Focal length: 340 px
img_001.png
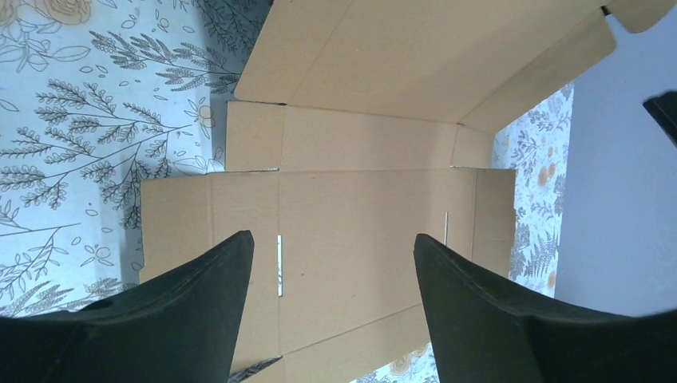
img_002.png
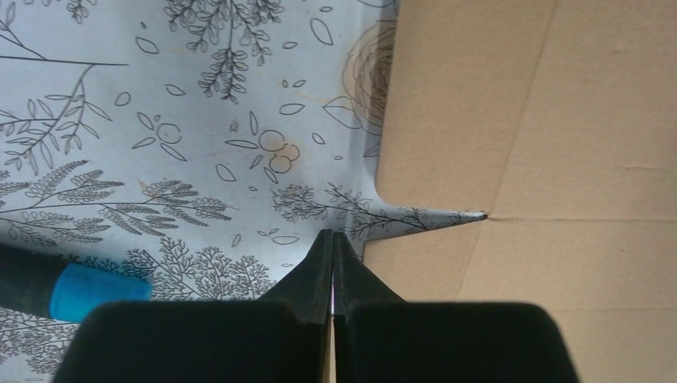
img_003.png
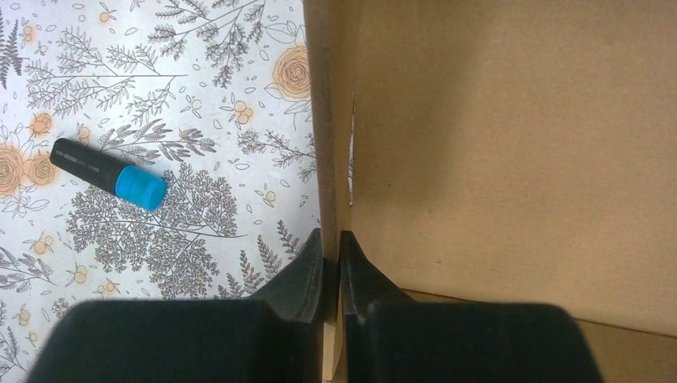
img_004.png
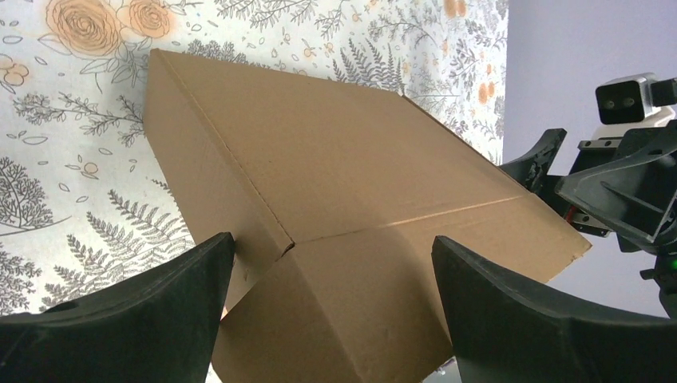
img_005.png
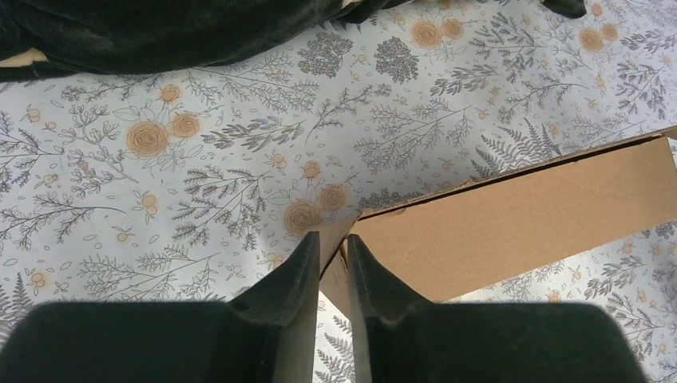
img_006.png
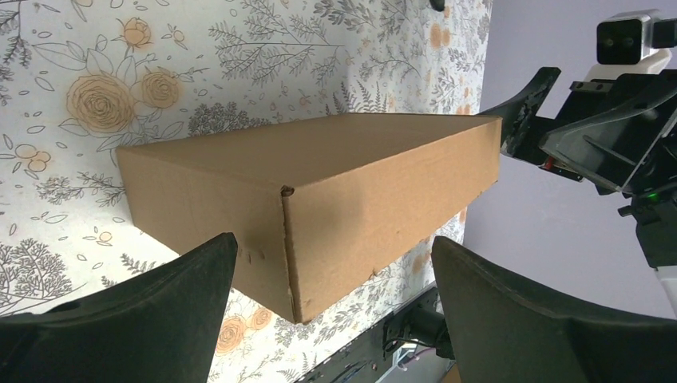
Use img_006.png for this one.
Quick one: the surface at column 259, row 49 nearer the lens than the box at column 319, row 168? no
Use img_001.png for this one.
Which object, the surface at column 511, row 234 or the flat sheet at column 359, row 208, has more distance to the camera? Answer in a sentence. The surface at column 511, row 234 sits farther back.
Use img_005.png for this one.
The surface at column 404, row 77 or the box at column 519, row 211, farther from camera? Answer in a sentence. The farther one is the surface at column 404, row 77.
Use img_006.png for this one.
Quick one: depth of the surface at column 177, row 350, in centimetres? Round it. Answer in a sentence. The depth is 9cm.
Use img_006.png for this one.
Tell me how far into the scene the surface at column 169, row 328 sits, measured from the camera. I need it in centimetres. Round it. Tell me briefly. 9cm or so.
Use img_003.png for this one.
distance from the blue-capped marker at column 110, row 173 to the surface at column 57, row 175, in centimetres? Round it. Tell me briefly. Estimated: 7cm.
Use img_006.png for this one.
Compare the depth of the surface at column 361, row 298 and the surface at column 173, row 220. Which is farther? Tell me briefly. the surface at column 361, row 298
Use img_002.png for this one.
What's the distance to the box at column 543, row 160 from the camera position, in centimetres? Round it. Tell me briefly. Somewhere near 14cm.
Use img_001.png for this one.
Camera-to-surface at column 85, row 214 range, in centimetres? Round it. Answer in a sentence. It's about 23cm away.
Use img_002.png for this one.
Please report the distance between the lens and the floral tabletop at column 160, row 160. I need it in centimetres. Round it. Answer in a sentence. It's about 13cm away.
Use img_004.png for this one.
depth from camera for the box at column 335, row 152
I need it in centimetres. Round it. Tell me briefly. 20cm from the camera.
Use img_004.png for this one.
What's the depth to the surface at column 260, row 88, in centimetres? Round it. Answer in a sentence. That's 23cm.
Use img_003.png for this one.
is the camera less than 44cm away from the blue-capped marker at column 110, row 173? yes
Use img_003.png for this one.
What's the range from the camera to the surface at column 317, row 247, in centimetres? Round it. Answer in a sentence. It's roughly 12cm from the lens.
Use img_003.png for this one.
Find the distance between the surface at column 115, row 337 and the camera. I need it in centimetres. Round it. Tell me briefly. 3cm.
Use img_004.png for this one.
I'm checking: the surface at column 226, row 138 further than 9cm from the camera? yes
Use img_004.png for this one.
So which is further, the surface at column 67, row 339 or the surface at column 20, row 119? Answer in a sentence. The surface at column 20, row 119 is the more distant one.
